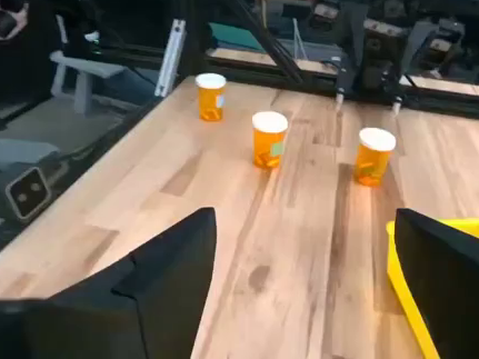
What advance is still needed to bring the fingertips level with the white cap at (x=377, y=138) (cm)? A rough figure will do.
Around 34 cm
how far left-right is the white cap at (x=377, y=138) relative to the hand
In cm, please. A rough figure will do.
Right 12 cm
